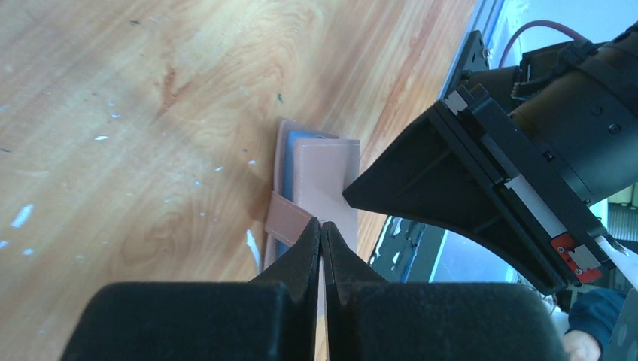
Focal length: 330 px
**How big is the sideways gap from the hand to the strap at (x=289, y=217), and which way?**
Left 1.9cm

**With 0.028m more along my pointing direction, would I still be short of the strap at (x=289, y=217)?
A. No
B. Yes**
A

